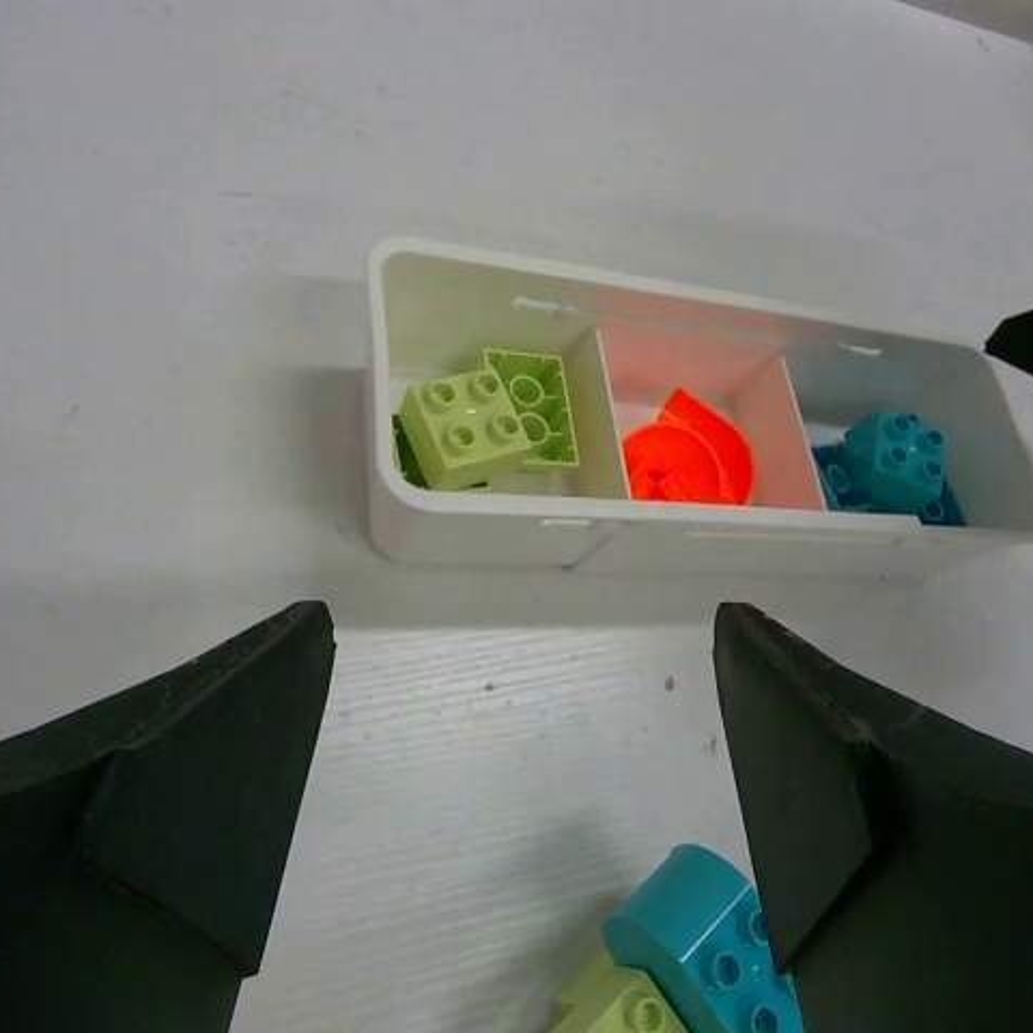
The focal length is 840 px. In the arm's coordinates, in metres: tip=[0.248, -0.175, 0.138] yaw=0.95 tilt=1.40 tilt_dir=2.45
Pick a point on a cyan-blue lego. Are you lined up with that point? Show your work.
Cyan-blue lego: at (694, 926)
Going straight down, the gripper lands at: (384, 776)
Offset right in the image ≈ 0.075 m
Offset up in the image ≈ -0.045 m
Image right, in the arm's axes = (cos(yaw), sin(yaw)) = (cos(0.95), sin(0.95)) = (0.582, 0.813)
Image up, in the arm's axes = (-sin(yaw), cos(yaw)) = (-0.813, 0.582)
Move = offset right · image right + offset up · image up = 0.075 · (0.582, 0.813) + (-0.045) · (-0.813, 0.582) = (0.080, 0.035) m
Goal = tip + move = (0.248, -0.175) + (0.080, 0.035) = (0.328, -0.140) m
Distance to move = √(0.080² + 0.035²) = 0.087 m
Lined up (within 0.02 m)? 0.087 ≥ 0.02, so no
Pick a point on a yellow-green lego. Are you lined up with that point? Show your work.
Yellow-green lego: at (463, 429)
Going straight down, the gripper lands at: (384, 776)
Offset right in the image ≈ 0.004 m
Offset up in the image ≈ 0.095 m
Image right, in the arm's axes = (cos(yaw), sin(yaw)) = (cos(0.95), sin(0.95)) = (0.582, 0.813)
Image up, in the arm's axes = (-sin(yaw), cos(yaw)) = (-0.813, 0.582)
Move = offset right · image right + offset up · image up = 0.004 · (0.582, 0.813) + 0.095 · (-0.813, 0.582) = (-0.075, 0.059) m
Goal = tip + move = (0.248, -0.175) + (-0.075, 0.059) = (0.173, -0.116) m
Distance to move = √((-0.075)² + 0.059²) = 0.095 m
Lined up (within 0.02 m)? 0.095 ≥ 0.02, so no
